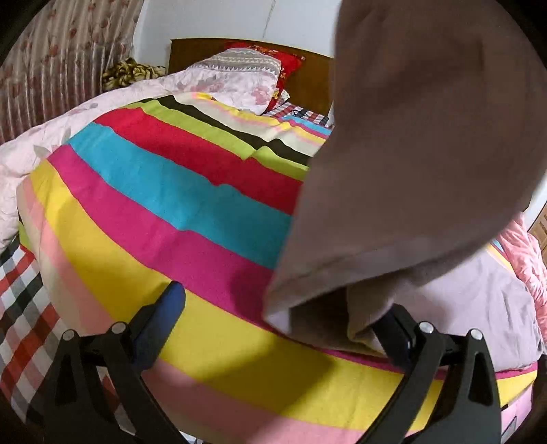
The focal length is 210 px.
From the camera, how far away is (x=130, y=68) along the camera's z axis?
1.07 meters

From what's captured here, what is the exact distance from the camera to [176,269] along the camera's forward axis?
13.1 centimetres

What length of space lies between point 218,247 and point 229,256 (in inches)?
0.44

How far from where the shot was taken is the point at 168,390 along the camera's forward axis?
74 millimetres

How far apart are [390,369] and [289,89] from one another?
65.37 inches

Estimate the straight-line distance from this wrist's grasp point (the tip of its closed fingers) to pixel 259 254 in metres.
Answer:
0.03

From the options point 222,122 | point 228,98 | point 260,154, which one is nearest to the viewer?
point 260,154

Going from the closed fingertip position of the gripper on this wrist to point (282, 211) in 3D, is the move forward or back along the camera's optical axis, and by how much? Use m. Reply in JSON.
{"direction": "forward", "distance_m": 0.064}

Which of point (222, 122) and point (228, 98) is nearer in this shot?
point (222, 122)

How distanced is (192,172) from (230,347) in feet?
0.55

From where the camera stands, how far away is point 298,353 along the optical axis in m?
0.11

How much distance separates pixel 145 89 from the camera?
2.665 ft

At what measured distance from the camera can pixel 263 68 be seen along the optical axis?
3.154ft

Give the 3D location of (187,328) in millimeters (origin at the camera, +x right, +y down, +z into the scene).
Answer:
(-48, 60, 104)

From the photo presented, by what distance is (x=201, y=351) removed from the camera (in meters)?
0.10

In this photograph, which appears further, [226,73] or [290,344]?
[226,73]

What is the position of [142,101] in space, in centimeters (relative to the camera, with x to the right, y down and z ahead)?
(-24.7, -23.3, 29.8)

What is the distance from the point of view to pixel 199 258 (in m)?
0.14

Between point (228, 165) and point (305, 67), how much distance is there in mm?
1471

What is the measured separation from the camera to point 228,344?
4.08 inches

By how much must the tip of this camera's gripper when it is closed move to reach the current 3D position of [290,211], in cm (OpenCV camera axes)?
(1.7, -4.6, 6.7)

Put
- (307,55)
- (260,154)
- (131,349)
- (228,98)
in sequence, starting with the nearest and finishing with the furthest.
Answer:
(131,349) < (260,154) < (228,98) < (307,55)

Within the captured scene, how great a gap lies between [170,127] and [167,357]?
0.920 ft

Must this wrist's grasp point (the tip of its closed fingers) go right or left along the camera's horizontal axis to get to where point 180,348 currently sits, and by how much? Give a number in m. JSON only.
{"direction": "left", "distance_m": 0.050}

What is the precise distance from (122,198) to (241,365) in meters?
0.17

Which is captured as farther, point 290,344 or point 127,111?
point 127,111

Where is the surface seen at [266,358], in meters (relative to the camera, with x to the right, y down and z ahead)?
(-0.003, 0.076, 0.102)
